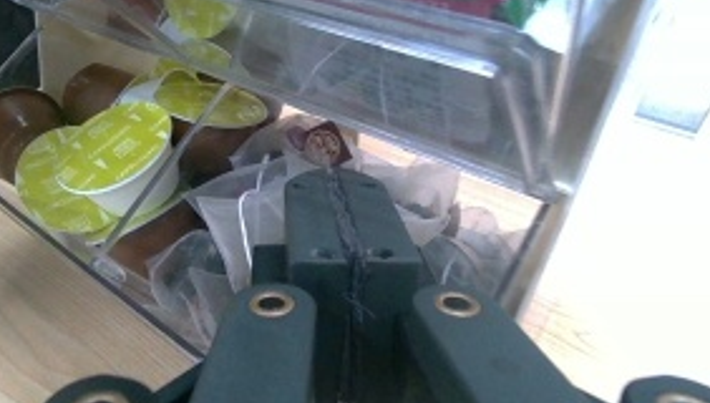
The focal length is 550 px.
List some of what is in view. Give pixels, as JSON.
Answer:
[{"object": "tea bags", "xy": [255, 217]}]

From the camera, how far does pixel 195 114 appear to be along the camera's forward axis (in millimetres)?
229

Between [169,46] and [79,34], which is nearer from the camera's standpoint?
[169,46]

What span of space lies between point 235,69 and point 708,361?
0.246 m

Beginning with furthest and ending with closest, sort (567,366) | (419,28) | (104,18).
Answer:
(567,366)
(104,18)
(419,28)

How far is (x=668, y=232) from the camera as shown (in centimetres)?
33.6

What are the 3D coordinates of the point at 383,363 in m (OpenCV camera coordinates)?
(0.004, 0.024, 0.084)

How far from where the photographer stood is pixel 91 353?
9.73 inches

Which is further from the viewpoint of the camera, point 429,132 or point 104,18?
point 104,18

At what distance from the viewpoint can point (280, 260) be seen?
93mm

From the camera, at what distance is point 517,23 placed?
0.376ft

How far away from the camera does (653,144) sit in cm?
40.8

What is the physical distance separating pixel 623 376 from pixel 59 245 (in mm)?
245

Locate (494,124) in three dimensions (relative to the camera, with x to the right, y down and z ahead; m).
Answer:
(0.034, -0.019, 0.141)

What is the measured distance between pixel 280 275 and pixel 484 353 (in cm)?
3.7

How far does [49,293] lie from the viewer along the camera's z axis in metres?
0.273

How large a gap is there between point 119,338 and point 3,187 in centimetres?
8.9

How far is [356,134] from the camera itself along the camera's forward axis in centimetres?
25.0
